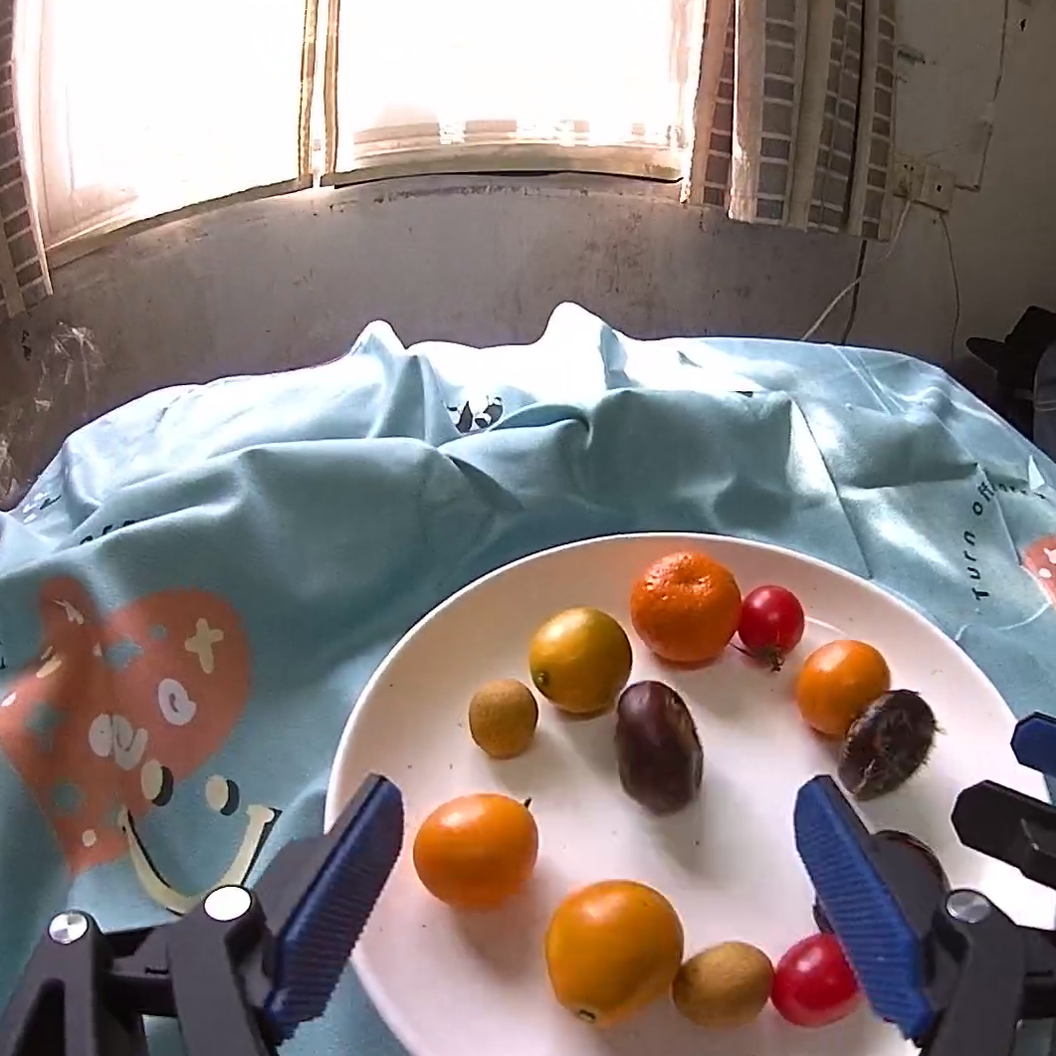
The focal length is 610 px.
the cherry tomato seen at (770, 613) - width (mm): 29
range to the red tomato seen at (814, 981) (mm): 142
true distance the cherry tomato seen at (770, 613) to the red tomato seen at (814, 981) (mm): 150
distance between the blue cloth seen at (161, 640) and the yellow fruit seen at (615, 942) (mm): 199
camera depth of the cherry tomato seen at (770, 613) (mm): 249
